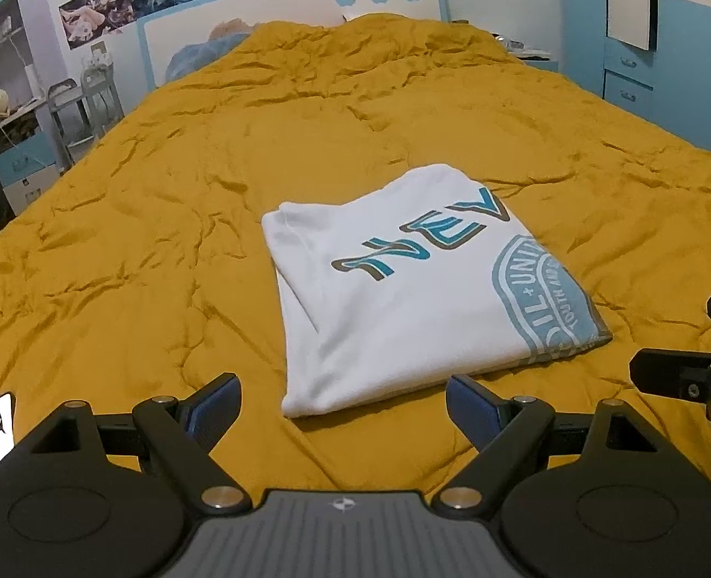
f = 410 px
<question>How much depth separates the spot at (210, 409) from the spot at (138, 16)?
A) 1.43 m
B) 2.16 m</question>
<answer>A</answer>
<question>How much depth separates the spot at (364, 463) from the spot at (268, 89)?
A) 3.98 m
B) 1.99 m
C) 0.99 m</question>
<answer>C</answer>
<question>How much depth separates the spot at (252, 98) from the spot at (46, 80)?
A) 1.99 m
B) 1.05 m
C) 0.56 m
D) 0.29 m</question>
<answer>D</answer>
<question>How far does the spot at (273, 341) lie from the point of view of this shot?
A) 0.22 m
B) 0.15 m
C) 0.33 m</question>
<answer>C</answer>
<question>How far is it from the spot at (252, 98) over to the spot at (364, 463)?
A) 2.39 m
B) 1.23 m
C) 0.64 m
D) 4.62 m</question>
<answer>B</answer>
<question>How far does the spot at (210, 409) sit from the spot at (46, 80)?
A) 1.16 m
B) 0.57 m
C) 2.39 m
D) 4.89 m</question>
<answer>C</answer>
